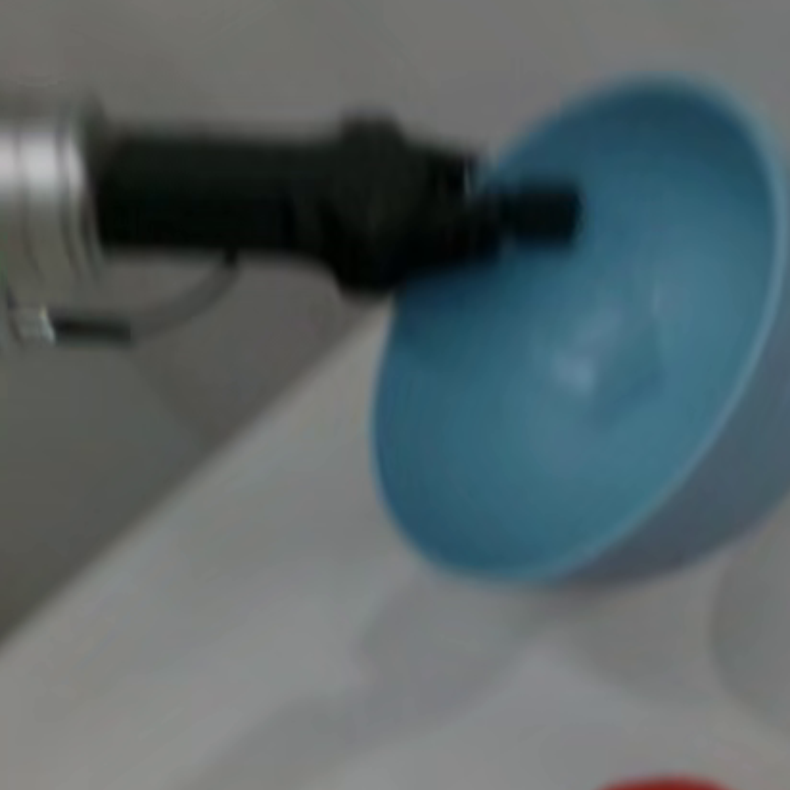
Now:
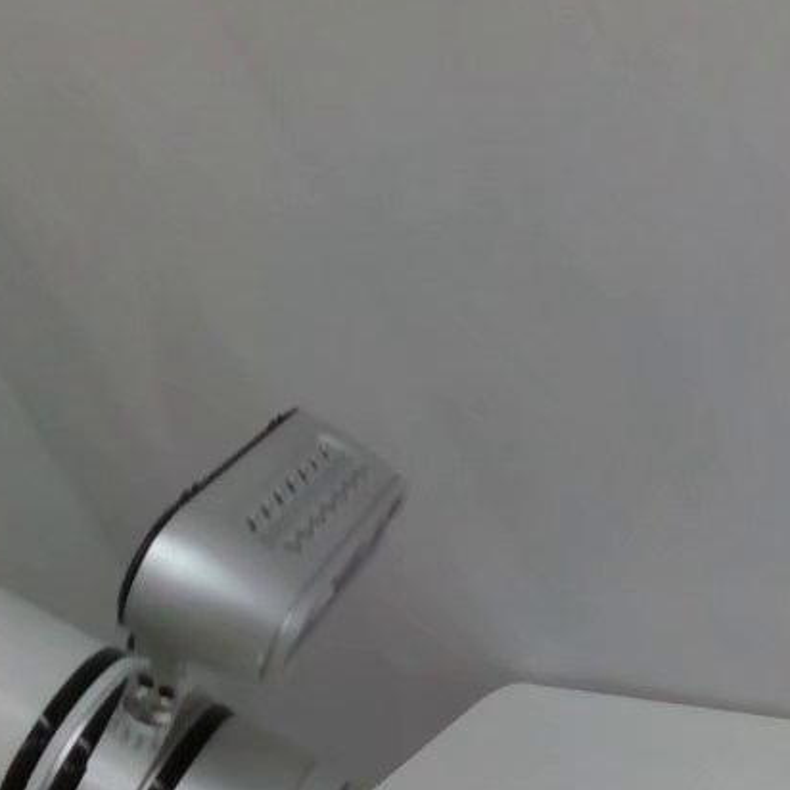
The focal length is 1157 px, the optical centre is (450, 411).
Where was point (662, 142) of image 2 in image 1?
out of view
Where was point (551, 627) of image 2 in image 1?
hidden
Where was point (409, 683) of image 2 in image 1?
[305, 296]
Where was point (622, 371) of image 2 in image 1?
out of view
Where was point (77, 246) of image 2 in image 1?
out of view
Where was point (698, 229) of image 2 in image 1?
out of view
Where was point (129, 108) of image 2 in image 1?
out of view
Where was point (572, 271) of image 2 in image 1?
out of view
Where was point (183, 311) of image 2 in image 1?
out of view
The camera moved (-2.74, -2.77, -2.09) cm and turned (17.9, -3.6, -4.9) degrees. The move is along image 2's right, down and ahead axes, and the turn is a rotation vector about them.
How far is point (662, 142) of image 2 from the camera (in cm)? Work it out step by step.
Same point in image 1: out of view, so can't triangulate
Depth by eye ≈ 45.9 cm
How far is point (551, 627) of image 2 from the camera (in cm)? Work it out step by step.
Same point in image 1: hidden, so can't triangulate
Depth by eye ≈ 70.7 cm
